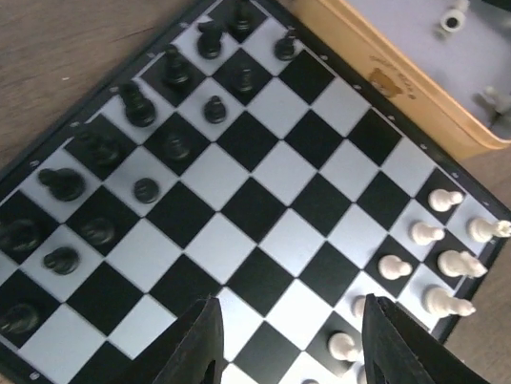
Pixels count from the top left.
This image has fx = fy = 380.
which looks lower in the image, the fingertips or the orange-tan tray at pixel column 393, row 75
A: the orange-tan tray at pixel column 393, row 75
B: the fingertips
B: the fingertips
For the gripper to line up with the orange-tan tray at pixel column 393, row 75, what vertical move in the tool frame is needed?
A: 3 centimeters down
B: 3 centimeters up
B: 3 centimeters up
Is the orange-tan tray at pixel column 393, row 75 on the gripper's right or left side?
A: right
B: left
A: right
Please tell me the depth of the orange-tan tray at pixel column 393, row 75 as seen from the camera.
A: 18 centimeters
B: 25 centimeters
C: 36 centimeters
B: 25 centimeters
